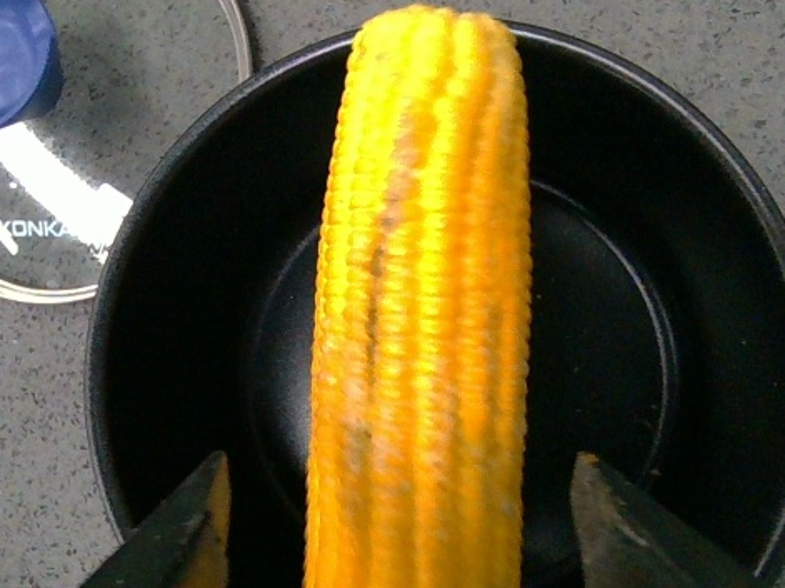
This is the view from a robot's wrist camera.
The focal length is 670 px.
Operator: Operator check: the lid near (x=20, y=204) left or right of TCP?
Robot: left
Operator: Determine the axial distance between the fingertips and the lid near (x=20, y=204). Roughly is fine.
Robot: about 8 in
Operator: How far is the corn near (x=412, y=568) displaced vertically from the end effector's aim, in the end effector frame? Roughly is fine.
Robot: down 1 in
